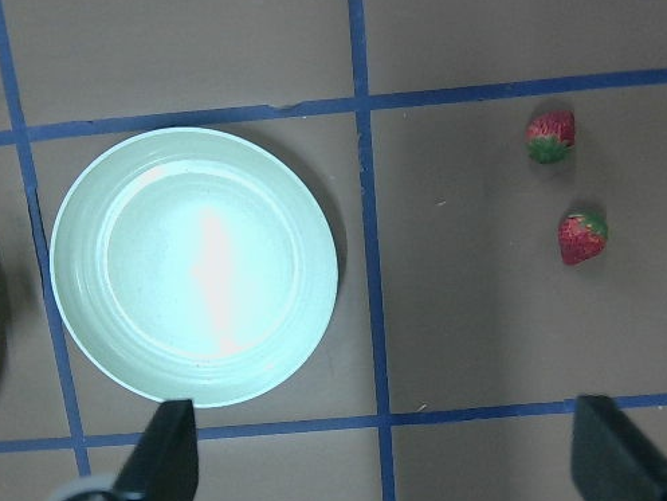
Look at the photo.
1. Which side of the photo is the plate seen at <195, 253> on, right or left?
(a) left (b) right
a
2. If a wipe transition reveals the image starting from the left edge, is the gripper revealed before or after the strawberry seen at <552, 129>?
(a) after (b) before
b
